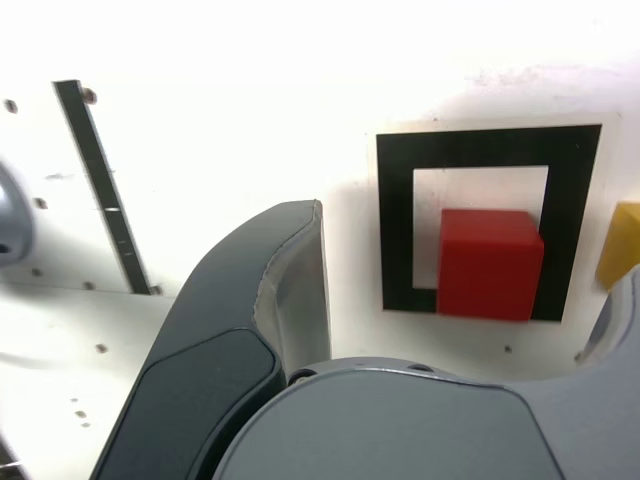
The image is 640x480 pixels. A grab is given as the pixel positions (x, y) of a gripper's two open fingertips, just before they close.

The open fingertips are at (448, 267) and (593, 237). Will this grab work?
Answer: No

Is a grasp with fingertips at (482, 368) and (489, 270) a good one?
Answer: No

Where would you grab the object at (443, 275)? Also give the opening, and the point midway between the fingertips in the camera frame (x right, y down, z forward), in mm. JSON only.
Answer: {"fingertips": [[415, 249], [550, 256]], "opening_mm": 64, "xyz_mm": [83, 6, 197]}

